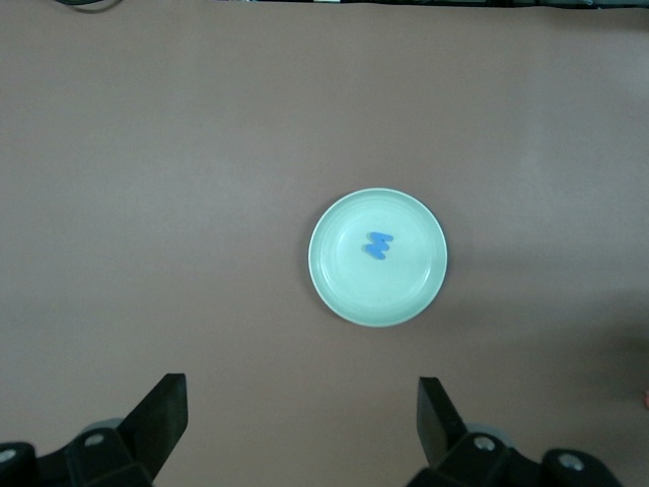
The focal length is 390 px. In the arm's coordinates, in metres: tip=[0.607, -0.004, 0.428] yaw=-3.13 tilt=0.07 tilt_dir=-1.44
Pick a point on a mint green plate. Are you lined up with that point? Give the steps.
Mint green plate: pixel (377, 249)
Spot straight below the gripper: (323, 284)
Gap right in the image ~ 0.081 m
Gap up in the image ~ 0.050 m
Image right, in the arm's axes = (cos(yaw), sin(yaw)) = (cos(-3.13), sin(-3.13)) = (-1.000, -0.012)
Image up, in the arm's axes = (-sin(yaw), cos(yaw)) = (0.012, -1.000)
Move = gap right * image right + gap up * image up = 0.081 * (-1.000, -0.012) + 0.050 * (0.012, -1.000) = (-0.080, -0.051) m
Target = tip + move = (0.607, -0.004) + (-0.080, -0.051) = (0.527, -0.055) m
Distance to move = sqrt((-0.080)**2 + (-0.051)**2) = 0.095 m
Lined up (within 0.02 m)? 0.095 >= 0.02, so no
